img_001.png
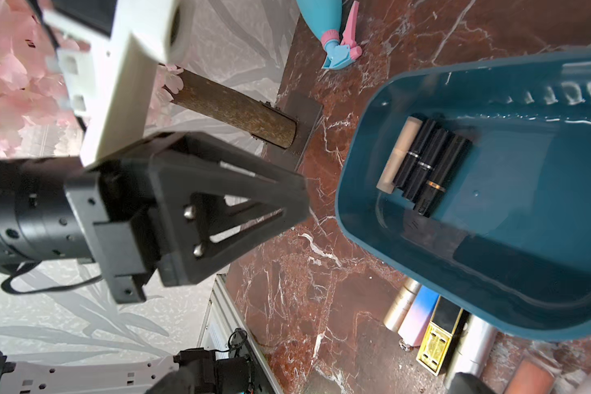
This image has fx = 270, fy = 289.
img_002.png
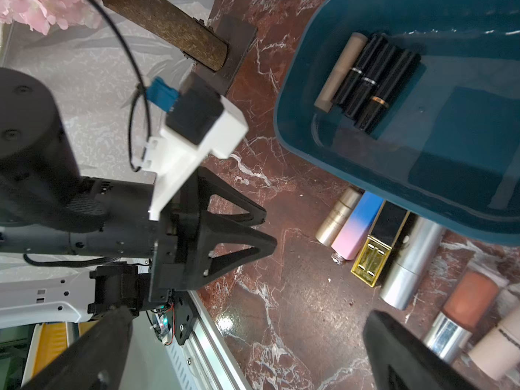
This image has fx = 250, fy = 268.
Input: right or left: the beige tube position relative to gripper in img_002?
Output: right
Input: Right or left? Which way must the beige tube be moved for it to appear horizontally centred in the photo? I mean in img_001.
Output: left
